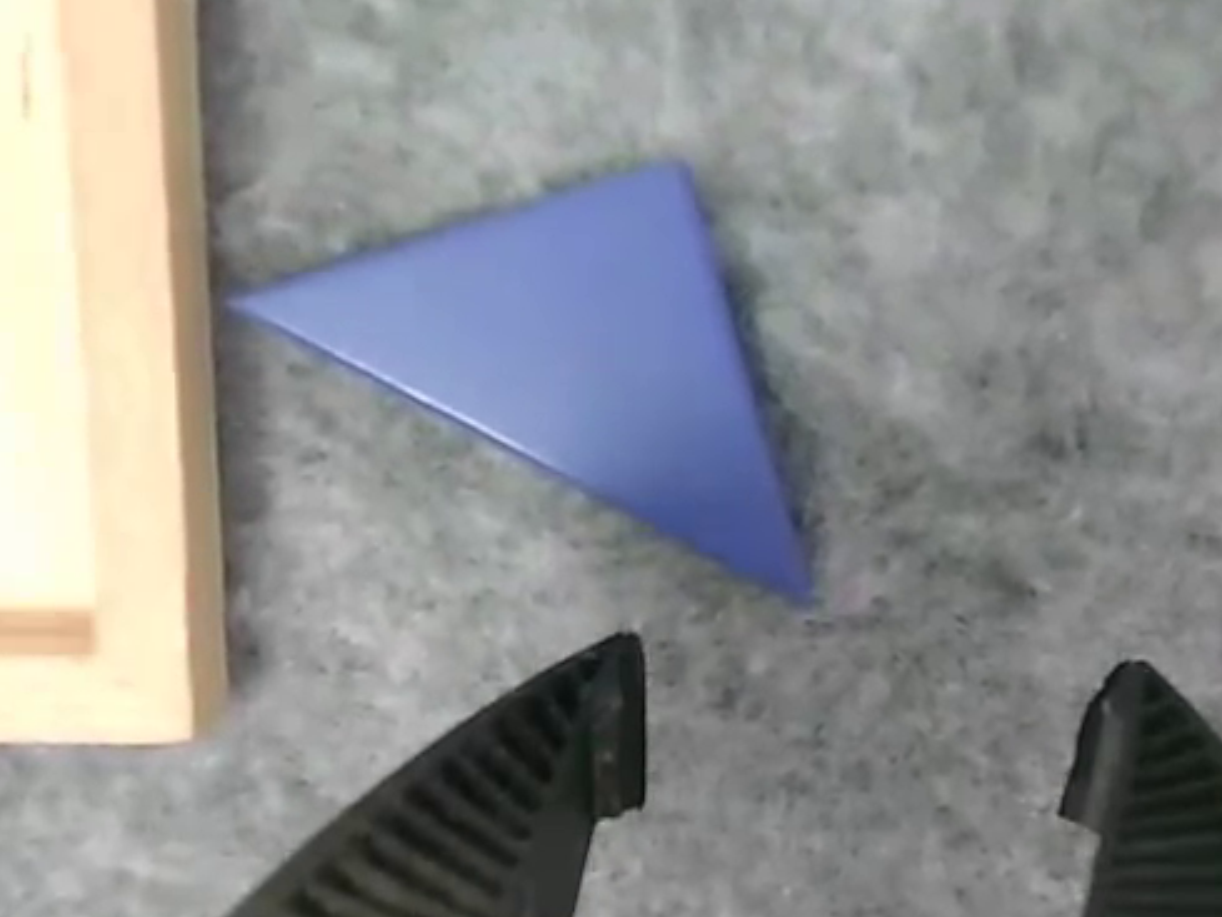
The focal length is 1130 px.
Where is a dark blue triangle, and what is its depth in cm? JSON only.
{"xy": [556, 381], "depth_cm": 11.8}
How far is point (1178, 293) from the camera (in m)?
0.126
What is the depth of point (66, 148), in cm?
10.9
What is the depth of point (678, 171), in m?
0.115
